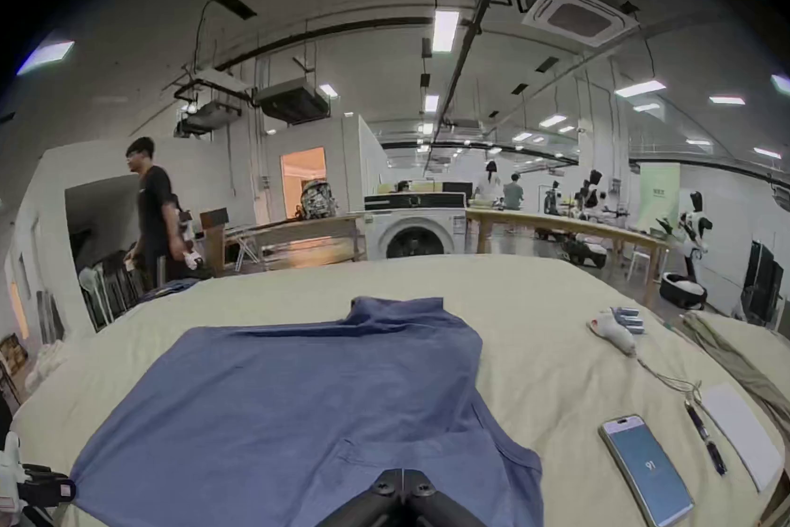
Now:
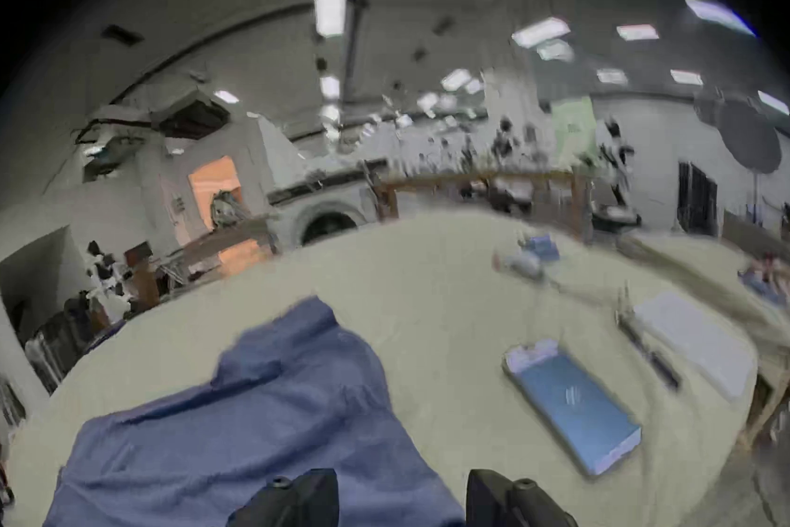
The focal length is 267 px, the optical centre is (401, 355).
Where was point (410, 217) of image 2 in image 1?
[499, 252]
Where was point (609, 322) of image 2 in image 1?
[680, 404]
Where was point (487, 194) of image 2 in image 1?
[564, 240]
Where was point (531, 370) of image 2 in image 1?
[621, 436]
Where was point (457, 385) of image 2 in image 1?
[562, 437]
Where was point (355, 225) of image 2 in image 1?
[441, 246]
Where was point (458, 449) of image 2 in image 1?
[562, 493]
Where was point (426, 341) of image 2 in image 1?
[535, 389]
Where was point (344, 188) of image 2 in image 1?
[440, 208]
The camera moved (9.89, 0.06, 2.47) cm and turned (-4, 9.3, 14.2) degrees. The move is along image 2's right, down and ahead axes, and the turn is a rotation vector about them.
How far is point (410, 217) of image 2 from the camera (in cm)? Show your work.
Same point in image 1: (499, 252)
Lens distortion: too large to triangulate
Depth ≈ 107.0 cm
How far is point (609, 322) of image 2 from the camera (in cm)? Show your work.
Same point in image 1: (680, 404)
Lens distortion: too large to triangulate
Depth ≈ 29.4 cm
